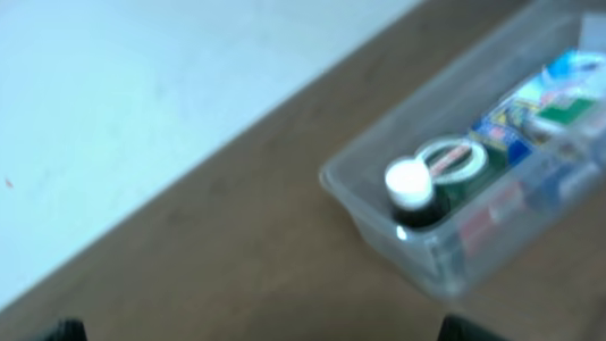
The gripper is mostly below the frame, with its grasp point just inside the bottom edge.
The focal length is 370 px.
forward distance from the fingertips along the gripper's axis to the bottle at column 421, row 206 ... 171 mm
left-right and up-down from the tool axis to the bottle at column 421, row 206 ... 123 mm to the right, 47 mm down
